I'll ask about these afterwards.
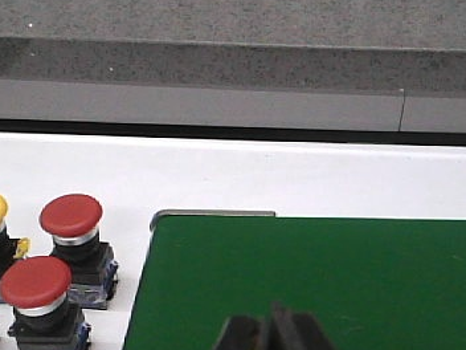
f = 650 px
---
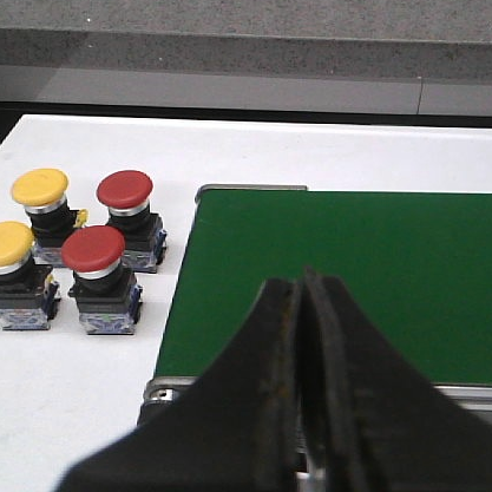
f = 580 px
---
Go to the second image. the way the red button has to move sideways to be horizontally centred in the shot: right.
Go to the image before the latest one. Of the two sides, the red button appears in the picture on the left.
